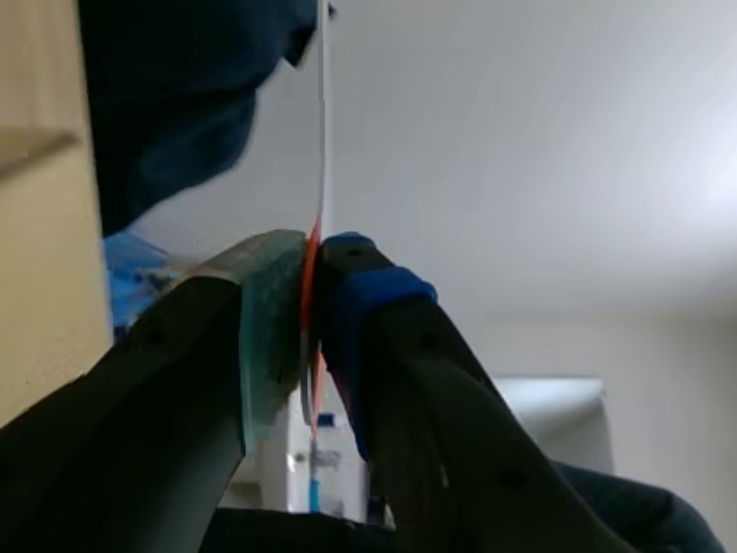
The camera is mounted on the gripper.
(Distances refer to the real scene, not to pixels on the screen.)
Tell me how far it is between point [621, 338] and point [407, 262]. Roughly is fine. Answer: 97 cm
Which is more close to camera, point [407, 262] or point [483, 442]? Answer: point [483, 442]
Which one's further back, point [39, 340] or point [280, 186]? Answer: point [280, 186]
Is point [651, 195] located more distant from the camera compared to point [426, 407]? (yes/no) Answer: yes
